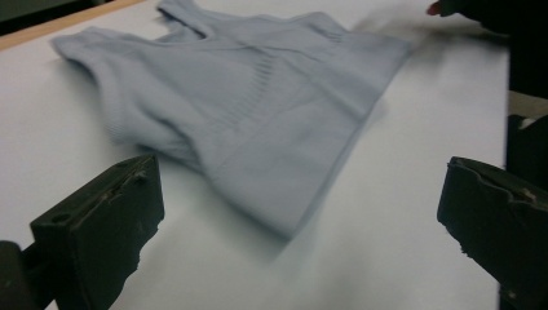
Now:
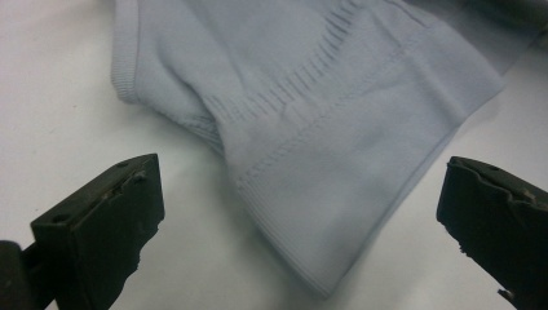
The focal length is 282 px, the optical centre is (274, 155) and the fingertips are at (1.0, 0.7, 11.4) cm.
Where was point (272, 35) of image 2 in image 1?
[218, 83]
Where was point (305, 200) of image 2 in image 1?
[263, 179]
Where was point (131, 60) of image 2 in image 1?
[118, 112]
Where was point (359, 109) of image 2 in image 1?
[289, 118]
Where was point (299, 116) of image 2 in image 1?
[248, 129]
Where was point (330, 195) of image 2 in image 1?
[280, 174]
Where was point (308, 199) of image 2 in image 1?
[265, 178]
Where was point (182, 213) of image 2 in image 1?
[173, 216]
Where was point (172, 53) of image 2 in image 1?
[148, 103]
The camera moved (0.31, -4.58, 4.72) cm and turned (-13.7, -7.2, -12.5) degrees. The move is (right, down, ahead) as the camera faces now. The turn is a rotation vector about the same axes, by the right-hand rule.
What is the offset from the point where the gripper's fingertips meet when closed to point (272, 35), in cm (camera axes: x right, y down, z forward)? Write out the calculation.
Match in image 1: (218, 83)
Lens distortion: small
With the camera's turn undone = (218, 83) rotated by (13.7, 7.2, 12.5) degrees = (276, -1)
Parallax in y = -1 - 35 = -36 px
Pixels from centre = -1 - 155 = -156 px
Depth = (focal length · move down - pixels from centre · move ahead) / parallax = (282 · (-4.58) - (-156) · 4.72) / (-36) = (-1291.56 - (-736.32)) / (-36) = -555.24 / (-36) = 15.4 cm
Right of the camera = (x - centre x) · depth / focal length = (272 - 274) · 15.4 / 282 = -0.1 cm
Down from the camera = (y - centre y) · depth / focal length = (35 - 155) · 15.4 / 282 = -6.6 cm
From the fingertips = (right, down, depth) - fingertips = (-0.1, -6.6, 15.4) - (1.0, 0.7, 11.4) = (-1.1, -7.3, 4.0) cm
Between the fingers? no
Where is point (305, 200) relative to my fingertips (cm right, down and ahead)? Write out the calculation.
Match in image 1: (263, 179)
Lens distortion: small
With the camera's turn undone = (263, 179) rotated by (13.7, 7.2, 12.5) degrees = (301, 113)
Parallax in y = 113 - 200 = -87 px
Pixels from centre = 113 - 155 = -42 px
Depth = (focal length · move down - pixels from centre · move ahead) / parallax = (282 · (-4.58) - (-42) · 4.72) / (-87) = (-1291.56 - (-198.24)) / (-87) = -1093.32 / (-87) = 12.6 cm
Right of the camera = (x - centre x) · depth / focal length = (305 - 274) · 12.6 / 282 = 1.4 cm
Down from the camera = (y - centre y) · depth / focal length = (200 - 155) · 12.6 / 282 = 2.0 cm
From the fingertips = (right, down, depth) - fingertips = (1.4, 2.0, 12.6) - (1.0, 0.7, 11.4) = (0.4, 1.3, 1.2) cm
Between the fingers? maybe
